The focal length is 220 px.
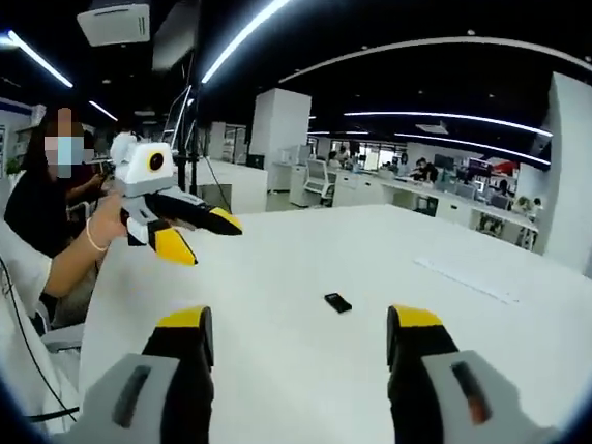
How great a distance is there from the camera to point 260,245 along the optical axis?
44.5 cm

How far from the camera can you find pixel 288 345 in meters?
0.20

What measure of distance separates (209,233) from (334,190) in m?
2.92

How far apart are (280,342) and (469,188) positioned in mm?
3588

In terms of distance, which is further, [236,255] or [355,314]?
[236,255]

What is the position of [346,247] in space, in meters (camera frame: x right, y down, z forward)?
(0.112, 0.058, 0.479)

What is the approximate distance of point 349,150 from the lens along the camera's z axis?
4978 mm

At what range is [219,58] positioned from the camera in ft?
9.08

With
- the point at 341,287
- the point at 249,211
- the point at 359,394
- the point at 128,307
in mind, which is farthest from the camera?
the point at 249,211

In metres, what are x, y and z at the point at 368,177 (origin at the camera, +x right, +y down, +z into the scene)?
(0.976, -0.595, 2.771)

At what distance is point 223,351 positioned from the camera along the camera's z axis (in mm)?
183

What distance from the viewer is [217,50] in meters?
2.71

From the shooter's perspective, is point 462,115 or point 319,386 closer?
point 319,386

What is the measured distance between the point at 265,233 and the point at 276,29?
323.2 centimetres

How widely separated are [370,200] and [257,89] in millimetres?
4091

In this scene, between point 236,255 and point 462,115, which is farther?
point 462,115

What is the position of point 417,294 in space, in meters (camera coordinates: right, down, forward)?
(0.198, 0.120, 0.303)

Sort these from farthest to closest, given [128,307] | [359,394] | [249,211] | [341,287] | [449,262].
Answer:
[249,211]
[449,262]
[341,287]
[128,307]
[359,394]

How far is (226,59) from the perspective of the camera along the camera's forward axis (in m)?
2.86

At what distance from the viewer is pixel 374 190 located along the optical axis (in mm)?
2713

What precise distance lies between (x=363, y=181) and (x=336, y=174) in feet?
1.64

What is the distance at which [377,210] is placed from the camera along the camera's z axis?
90.9 cm

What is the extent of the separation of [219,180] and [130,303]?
1.90 meters
